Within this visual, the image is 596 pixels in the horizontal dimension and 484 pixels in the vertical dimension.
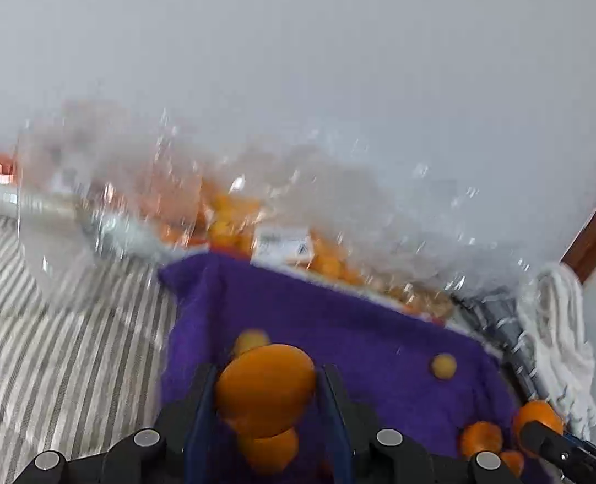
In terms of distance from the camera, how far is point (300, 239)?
1.130 ft

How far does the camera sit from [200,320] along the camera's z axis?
0.193m

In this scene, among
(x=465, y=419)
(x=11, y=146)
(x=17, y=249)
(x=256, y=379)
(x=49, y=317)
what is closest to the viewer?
(x=256, y=379)

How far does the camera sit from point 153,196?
25.8 centimetres

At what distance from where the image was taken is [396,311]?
0.316m

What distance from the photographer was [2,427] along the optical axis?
103mm

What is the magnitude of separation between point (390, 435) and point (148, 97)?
1.224 feet

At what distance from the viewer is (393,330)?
0.316 m

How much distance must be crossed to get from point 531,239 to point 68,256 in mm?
697

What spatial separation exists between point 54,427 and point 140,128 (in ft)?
0.823

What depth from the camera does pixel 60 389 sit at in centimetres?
14.2

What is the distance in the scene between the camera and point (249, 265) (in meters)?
0.262

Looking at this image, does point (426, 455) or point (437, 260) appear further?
point (437, 260)

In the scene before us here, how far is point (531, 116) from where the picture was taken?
1.306 feet

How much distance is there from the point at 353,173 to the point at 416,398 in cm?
24.6

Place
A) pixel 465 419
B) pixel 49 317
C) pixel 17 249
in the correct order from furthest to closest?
pixel 465 419
pixel 17 249
pixel 49 317

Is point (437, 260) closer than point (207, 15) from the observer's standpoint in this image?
No

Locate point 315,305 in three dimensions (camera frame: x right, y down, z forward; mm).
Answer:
(15, 53, 282)

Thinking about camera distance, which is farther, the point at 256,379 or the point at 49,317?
the point at 49,317

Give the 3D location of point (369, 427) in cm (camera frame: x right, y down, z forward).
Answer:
(2.0, 4.8, 7.9)

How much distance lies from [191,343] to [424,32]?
401 mm

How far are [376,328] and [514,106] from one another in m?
0.378

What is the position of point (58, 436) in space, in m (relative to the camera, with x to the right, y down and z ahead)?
(-0.122, 0.096, 0.119)
